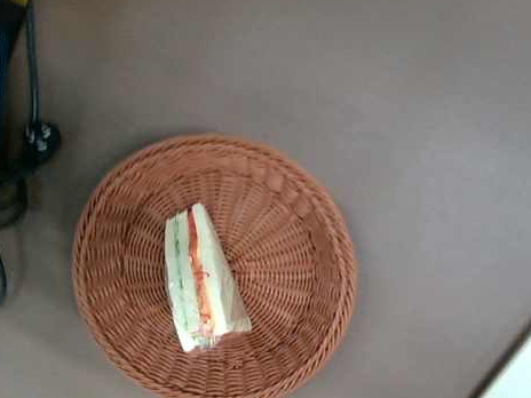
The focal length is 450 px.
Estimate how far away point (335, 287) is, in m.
0.457
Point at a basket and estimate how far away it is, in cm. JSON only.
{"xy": [310, 334], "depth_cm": 48.6}
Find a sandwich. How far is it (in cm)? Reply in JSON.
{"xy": [203, 279], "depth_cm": 41.7}
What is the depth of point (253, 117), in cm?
46.3
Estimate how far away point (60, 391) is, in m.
0.561
